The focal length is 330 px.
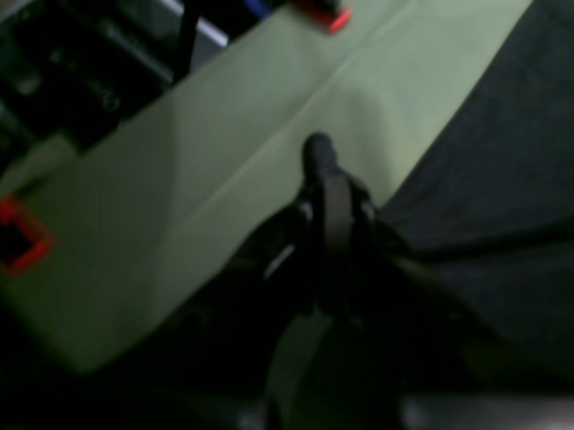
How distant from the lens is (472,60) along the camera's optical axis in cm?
32.4

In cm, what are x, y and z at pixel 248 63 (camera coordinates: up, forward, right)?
(14.7, 32.2, -3.6)

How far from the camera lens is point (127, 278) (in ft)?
0.82

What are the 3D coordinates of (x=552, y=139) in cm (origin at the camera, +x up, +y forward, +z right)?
(7.2, 27.7, 25.0)

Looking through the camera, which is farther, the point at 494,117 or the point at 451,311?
the point at 494,117

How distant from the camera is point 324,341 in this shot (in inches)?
8.86

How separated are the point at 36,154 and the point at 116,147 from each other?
0.07 metres

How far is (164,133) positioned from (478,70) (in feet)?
1.04

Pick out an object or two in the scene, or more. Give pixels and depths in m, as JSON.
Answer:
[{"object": "table", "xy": [223, 150], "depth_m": 0.288}, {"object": "t-shirt", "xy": [534, 180], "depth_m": 0.257}]

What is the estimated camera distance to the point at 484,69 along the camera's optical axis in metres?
0.32

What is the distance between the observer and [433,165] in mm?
277

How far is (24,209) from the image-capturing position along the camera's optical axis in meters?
0.27

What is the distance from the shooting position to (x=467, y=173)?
0.896 feet

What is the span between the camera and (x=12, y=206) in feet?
0.87

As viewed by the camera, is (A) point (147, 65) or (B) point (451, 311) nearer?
(B) point (451, 311)

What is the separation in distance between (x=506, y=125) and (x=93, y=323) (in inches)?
15.23

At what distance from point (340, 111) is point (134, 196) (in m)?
0.19

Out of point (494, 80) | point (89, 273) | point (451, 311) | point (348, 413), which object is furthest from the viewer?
point (494, 80)
